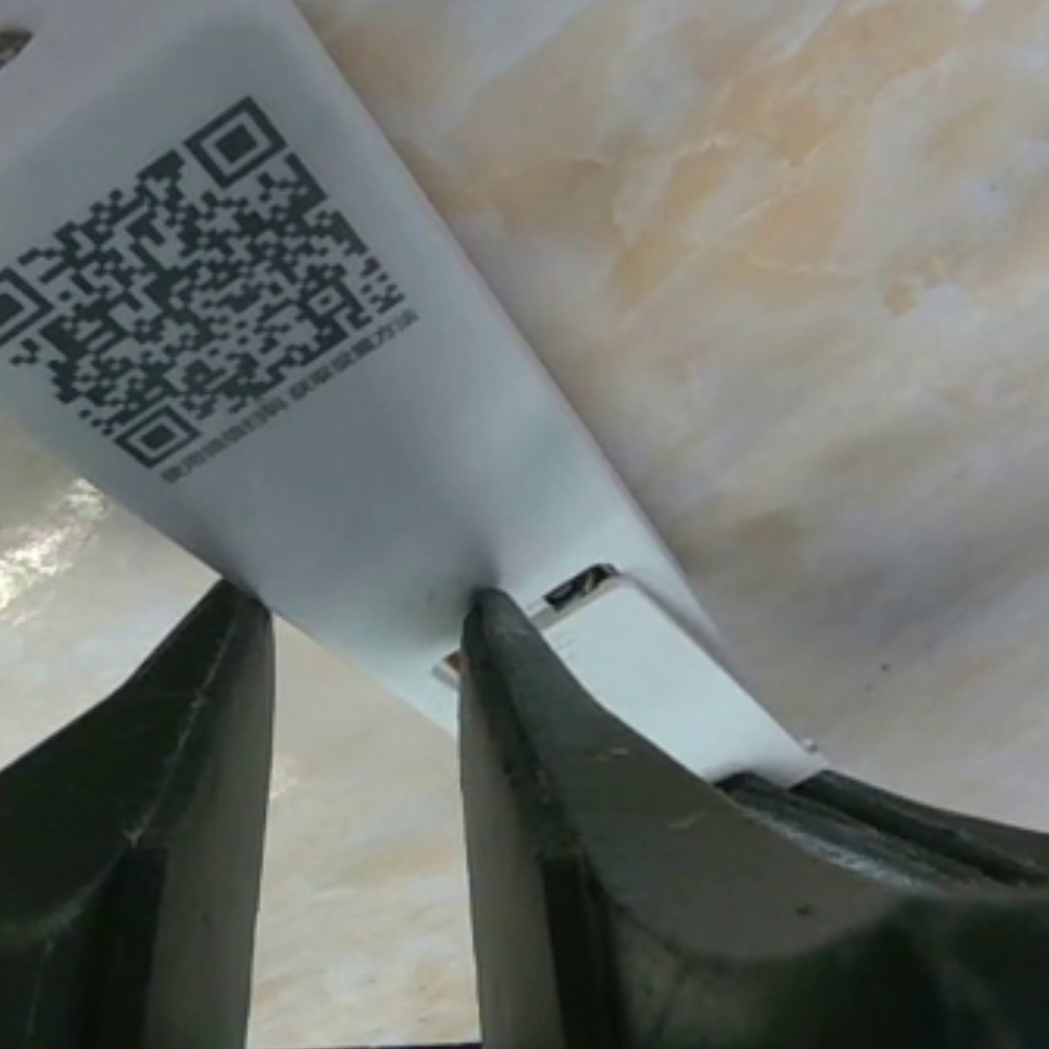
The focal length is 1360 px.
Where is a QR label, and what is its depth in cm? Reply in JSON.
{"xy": [201, 299], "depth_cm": 10.0}
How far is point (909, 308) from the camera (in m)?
0.17
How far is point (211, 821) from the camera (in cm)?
9.5
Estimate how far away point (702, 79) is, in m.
0.13
